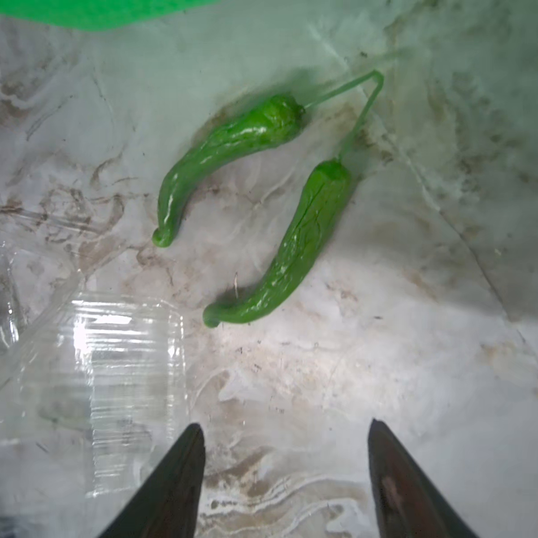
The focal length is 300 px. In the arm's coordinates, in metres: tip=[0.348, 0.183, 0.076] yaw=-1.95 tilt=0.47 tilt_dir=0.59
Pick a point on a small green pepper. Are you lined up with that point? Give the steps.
Small green pepper: pixel (270, 126)
Going straight down, the gripper lands at: (335, 353)
Offset right in the picture: about -0.026 m
Offset up in the picture: about 0.096 m
Picture right, in the arm's axes = (cos(yaw), sin(yaw)) = (cos(-1.95), sin(-1.95)) = (-0.370, -0.929)
Picture up, in the arm's axes = (-sin(yaw), cos(yaw)) = (0.929, -0.370)
Move = offset right * picture right + offset up * picture up = -0.026 * (-0.370, -0.929) + 0.096 * (0.929, -0.370) = (0.099, -0.011) m
Target = tip + move = (0.348, 0.183) + (0.099, -0.011) = (0.447, 0.172) m
Distance to move = sqrt(0.099^2 + (-0.011)^2) = 0.100 m
Lined up (within 0.02 m)? 0.100 >= 0.02, so no
